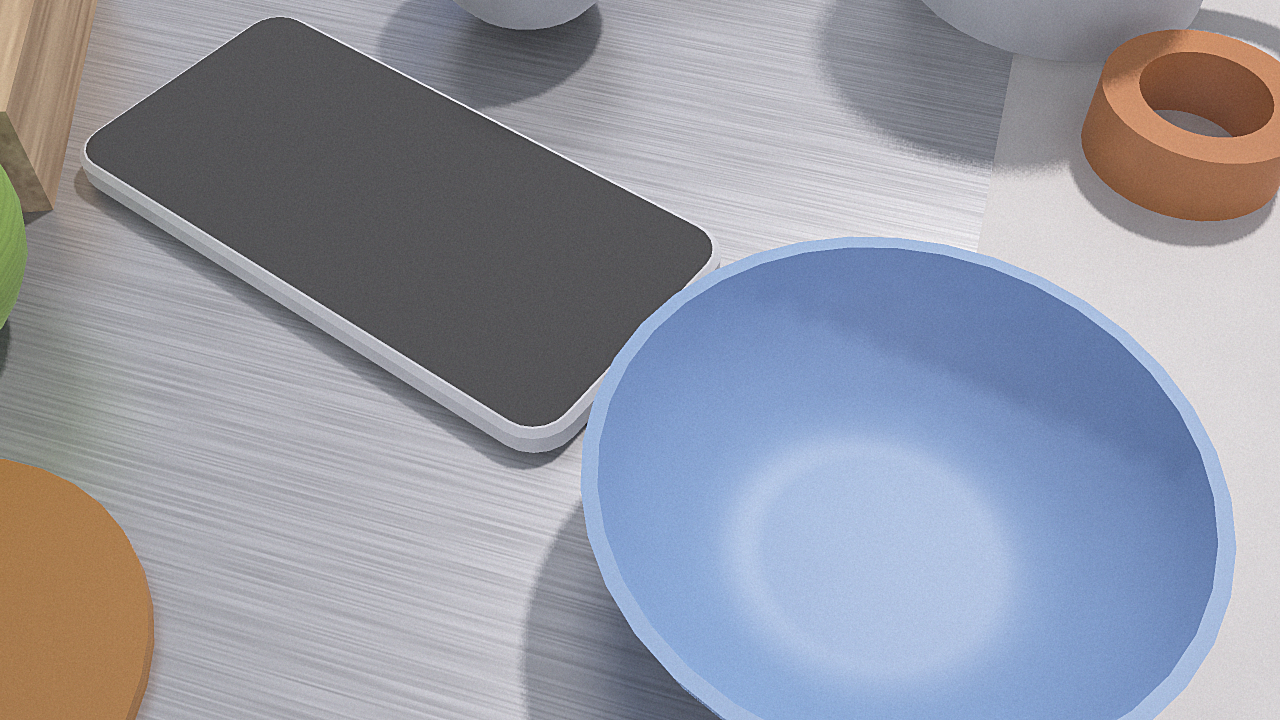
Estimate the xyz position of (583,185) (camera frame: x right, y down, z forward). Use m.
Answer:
(-0.014, -0.042, 0.312)

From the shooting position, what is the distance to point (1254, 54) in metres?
0.329

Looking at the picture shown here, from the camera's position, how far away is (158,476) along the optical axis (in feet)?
0.886

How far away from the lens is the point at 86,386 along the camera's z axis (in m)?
0.285

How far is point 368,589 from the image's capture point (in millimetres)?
254

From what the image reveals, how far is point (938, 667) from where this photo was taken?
24.0 cm

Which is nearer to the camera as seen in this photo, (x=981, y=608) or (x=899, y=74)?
(x=981, y=608)

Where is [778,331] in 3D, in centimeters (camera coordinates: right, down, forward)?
(2.9, -0.6, 27.1)

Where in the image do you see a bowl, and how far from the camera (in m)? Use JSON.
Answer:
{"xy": [905, 494], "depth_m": 0.264}

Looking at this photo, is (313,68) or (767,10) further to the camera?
(767,10)

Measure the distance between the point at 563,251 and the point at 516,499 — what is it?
0.063 m

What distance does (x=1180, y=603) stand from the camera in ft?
0.737

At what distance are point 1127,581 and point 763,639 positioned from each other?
6.7 cm

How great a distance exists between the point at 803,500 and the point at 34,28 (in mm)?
217

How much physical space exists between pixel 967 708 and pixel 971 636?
0.016m

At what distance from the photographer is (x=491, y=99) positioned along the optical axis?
1.129 ft

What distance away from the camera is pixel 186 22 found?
36.3 centimetres

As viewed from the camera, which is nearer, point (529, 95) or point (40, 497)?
point (40, 497)
